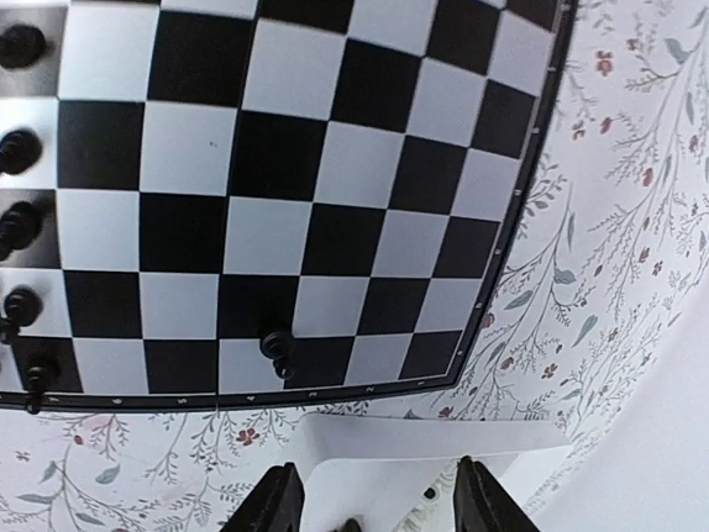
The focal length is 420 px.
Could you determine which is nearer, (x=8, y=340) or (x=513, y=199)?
(x=8, y=340)

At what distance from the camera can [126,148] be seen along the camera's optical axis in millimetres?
124

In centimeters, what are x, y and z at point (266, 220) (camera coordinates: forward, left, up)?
(15.5, 3.3, 1.7)

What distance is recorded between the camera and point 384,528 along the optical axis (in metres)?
0.331

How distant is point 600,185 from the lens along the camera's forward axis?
0.773 feet

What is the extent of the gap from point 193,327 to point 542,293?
0.700 ft

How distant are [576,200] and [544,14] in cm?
12.1

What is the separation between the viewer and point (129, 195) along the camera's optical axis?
0.132m

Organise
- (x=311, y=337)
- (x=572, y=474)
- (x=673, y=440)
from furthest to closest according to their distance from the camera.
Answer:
1. (x=572, y=474)
2. (x=673, y=440)
3. (x=311, y=337)

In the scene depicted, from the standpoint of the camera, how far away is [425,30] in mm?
140

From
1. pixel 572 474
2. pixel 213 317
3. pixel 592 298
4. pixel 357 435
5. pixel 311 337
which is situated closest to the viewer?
pixel 213 317

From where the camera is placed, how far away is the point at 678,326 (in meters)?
0.400

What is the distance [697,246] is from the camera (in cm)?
33.3

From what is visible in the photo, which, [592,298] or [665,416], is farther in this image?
[665,416]

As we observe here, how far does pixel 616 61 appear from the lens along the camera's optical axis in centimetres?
19.7

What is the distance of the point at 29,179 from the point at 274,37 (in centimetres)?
9.8

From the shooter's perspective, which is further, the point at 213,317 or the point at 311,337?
the point at 311,337

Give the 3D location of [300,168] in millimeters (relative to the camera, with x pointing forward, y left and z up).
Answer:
(150, 20, 36)

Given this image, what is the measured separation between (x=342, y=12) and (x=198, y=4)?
4.9 centimetres

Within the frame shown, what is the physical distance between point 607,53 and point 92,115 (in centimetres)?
25.5

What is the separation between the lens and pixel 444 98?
0.512 feet

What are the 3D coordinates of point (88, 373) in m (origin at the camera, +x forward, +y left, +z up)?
(0.155, 0.117, -0.047)

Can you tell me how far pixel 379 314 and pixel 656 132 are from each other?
23.6 centimetres
